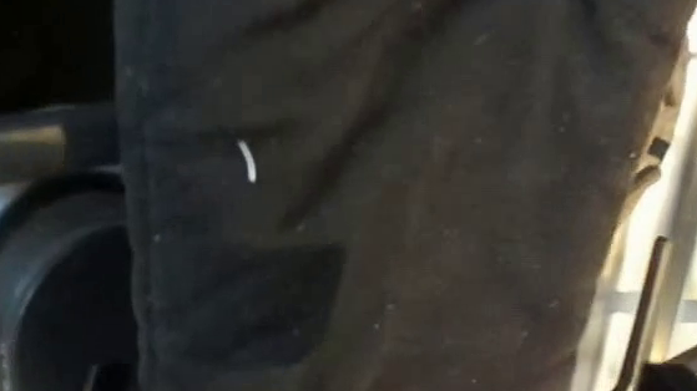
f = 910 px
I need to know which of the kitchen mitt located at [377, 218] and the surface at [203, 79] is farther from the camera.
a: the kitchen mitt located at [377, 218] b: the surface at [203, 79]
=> a
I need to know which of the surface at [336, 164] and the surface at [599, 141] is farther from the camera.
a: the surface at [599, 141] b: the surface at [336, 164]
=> a
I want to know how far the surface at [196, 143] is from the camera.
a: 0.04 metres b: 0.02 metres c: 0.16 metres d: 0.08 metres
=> c
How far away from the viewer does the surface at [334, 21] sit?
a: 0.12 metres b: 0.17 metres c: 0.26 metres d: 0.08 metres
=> b
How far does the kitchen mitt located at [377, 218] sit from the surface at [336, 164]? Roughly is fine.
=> 0.02 metres
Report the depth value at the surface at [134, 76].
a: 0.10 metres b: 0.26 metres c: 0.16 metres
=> c
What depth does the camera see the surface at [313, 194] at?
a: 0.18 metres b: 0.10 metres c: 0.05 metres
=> a
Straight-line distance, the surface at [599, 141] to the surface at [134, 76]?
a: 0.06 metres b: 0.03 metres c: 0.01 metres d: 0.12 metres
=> d
